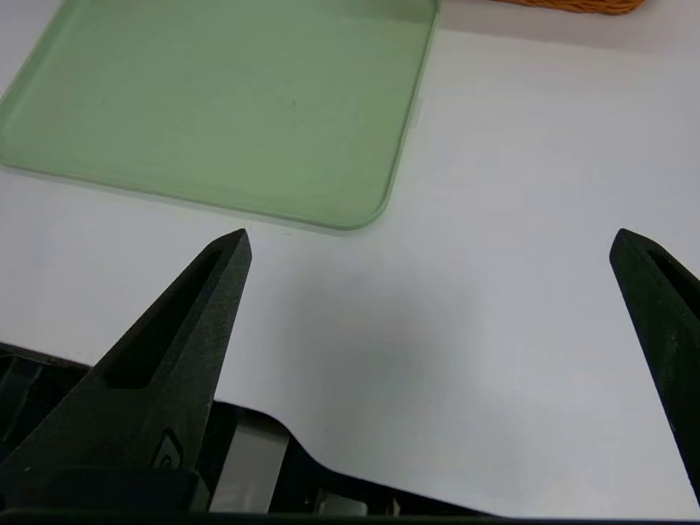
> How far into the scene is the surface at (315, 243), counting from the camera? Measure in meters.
0.374 m.
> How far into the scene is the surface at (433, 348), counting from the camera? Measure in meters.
0.331 m.
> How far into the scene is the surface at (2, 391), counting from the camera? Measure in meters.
0.380 m.
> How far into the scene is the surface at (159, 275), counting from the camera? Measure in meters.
0.384 m.
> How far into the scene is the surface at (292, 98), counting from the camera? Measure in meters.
0.426 m.
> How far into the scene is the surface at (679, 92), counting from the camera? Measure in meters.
0.376 m.
